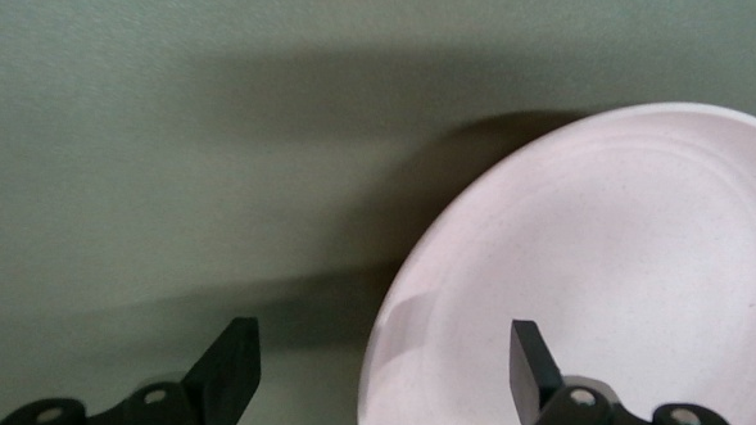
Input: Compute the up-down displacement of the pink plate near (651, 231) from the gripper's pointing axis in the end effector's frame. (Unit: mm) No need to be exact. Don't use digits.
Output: Up by thirty-four millimetres.
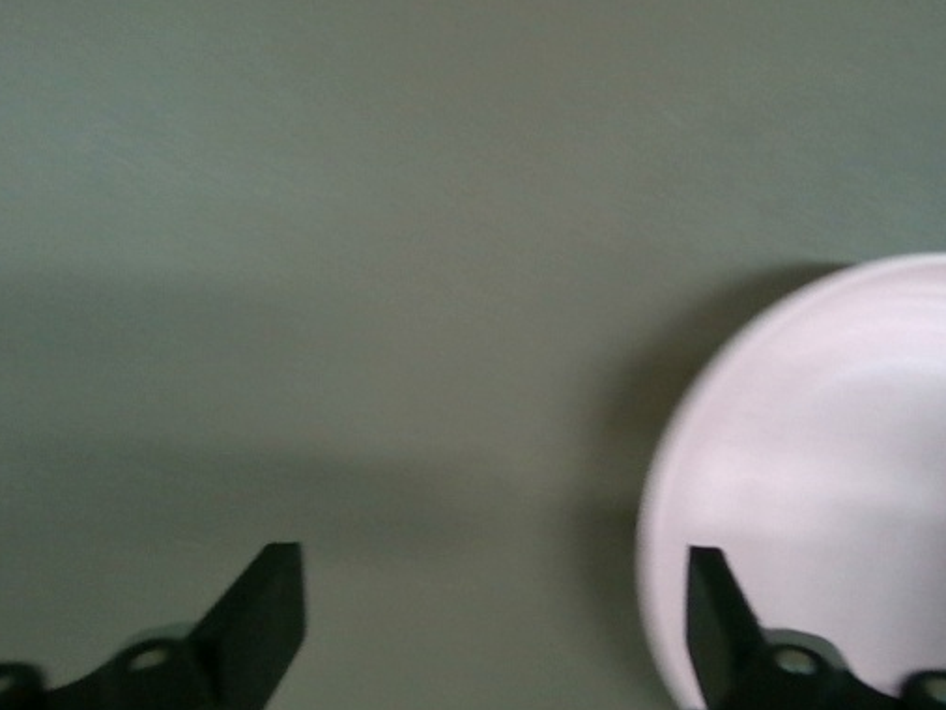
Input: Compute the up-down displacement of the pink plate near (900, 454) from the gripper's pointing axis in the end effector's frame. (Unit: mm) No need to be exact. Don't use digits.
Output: Up by seven millimetres.
